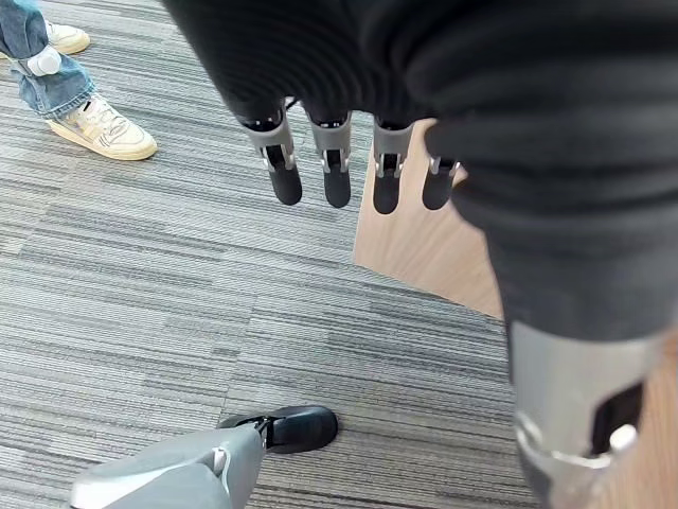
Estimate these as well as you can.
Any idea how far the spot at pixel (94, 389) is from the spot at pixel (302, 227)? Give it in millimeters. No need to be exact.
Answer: approx. 436 millimetres
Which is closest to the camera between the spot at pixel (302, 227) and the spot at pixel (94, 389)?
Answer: the spot at pixel (94, 389)
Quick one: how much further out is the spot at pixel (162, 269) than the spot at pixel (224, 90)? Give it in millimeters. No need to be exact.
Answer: approx. 523 millimetres
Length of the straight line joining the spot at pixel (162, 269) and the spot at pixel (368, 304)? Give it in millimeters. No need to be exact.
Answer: approx. 382 millimetres
